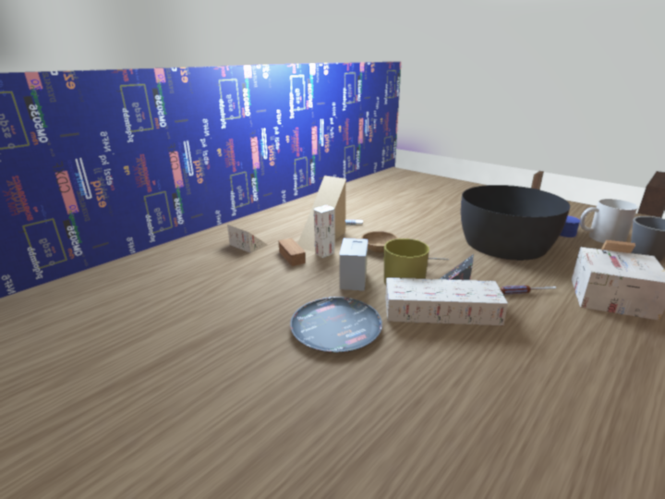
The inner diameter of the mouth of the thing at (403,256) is 0.084 m.
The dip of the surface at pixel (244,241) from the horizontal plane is 90°.
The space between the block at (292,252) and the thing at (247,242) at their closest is 0.047 m.
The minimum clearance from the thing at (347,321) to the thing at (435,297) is 0.013 m.
